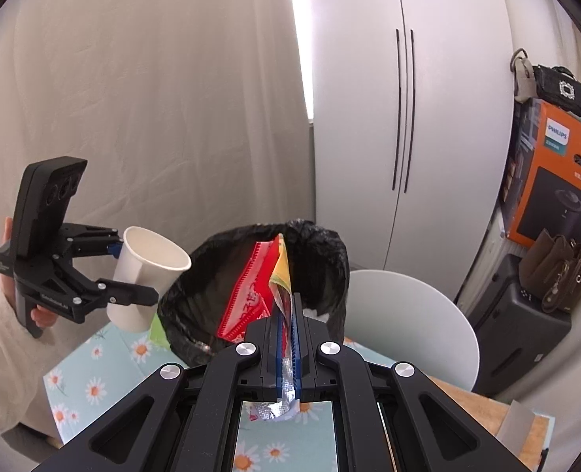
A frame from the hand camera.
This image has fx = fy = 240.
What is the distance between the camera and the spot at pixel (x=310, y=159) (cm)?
Somewhere near 132.0 centimetres.
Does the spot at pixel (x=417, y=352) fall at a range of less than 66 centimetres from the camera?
yes
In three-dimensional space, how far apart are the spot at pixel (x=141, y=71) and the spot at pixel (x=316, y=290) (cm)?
Roughly 75.1 centimetres.
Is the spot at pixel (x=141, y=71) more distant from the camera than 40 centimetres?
yes
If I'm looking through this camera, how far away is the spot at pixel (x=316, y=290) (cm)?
Roughly 41.3 centimetres from the viewpoint.
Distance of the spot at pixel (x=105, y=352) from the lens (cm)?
About 37.8 centimetres.
